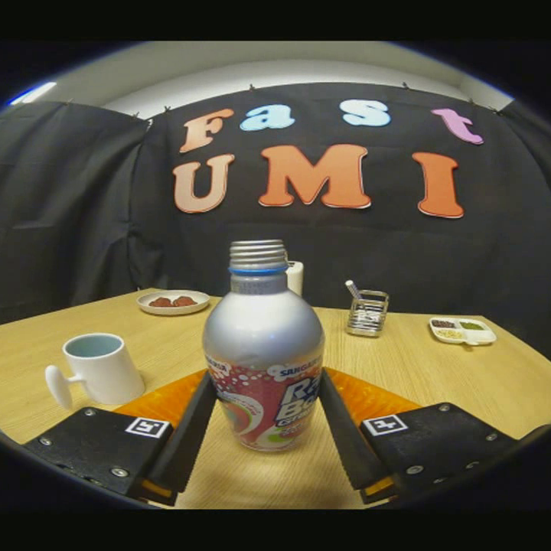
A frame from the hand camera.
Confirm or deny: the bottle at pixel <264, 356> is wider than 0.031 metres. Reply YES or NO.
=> YES
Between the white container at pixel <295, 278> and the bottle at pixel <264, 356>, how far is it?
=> About 0.431 metres
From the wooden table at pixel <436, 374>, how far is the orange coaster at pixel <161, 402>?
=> About 0.431 metres
